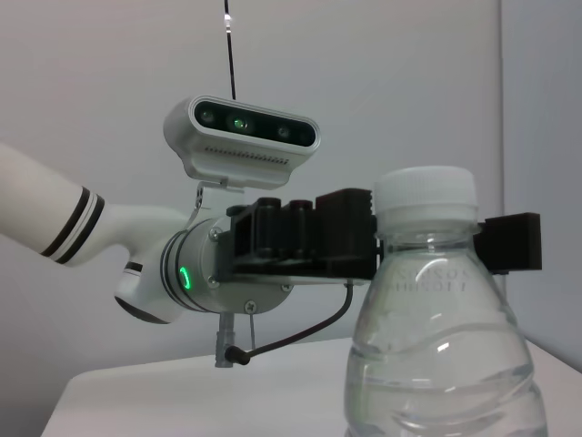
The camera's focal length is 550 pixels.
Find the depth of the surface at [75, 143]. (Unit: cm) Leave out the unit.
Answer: 69.7
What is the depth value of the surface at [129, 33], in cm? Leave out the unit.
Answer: 69.1
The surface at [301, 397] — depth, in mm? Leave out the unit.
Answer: 621
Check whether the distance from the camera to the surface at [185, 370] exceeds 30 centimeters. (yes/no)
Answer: yes
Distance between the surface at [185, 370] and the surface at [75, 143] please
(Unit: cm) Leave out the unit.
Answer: 31.9
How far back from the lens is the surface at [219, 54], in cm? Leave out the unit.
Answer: 71.3
